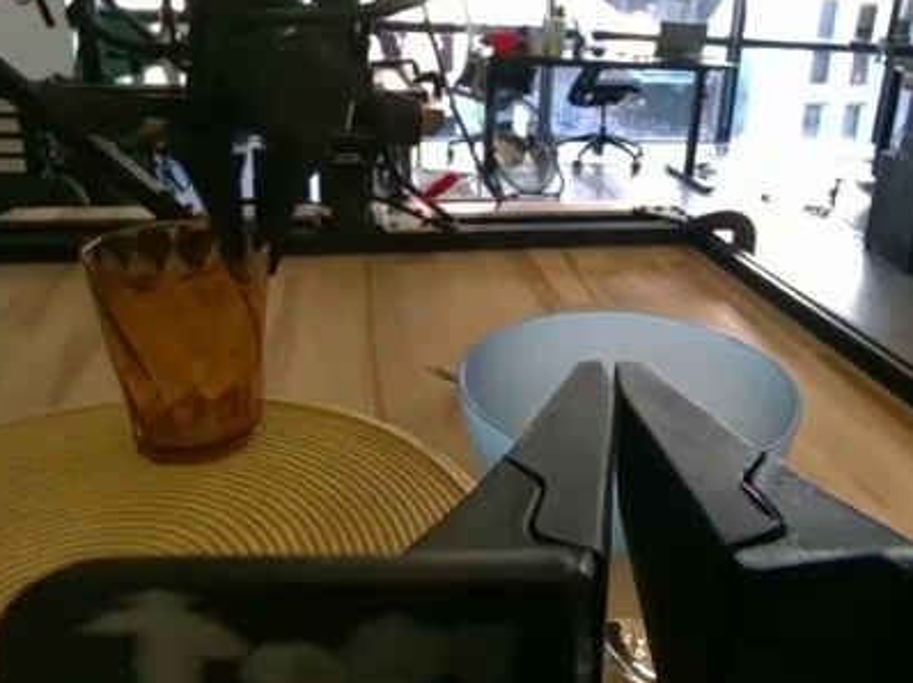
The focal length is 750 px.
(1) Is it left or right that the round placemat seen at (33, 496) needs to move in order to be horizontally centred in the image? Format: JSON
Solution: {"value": "right"}
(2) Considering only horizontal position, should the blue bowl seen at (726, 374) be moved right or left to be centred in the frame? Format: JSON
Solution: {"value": "left"}
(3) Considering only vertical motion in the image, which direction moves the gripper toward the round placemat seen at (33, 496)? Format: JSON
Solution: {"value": "down"}
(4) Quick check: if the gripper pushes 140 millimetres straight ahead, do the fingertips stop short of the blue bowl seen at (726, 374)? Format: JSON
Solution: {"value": true}
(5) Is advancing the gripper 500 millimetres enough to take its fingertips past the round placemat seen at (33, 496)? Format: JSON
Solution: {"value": true}
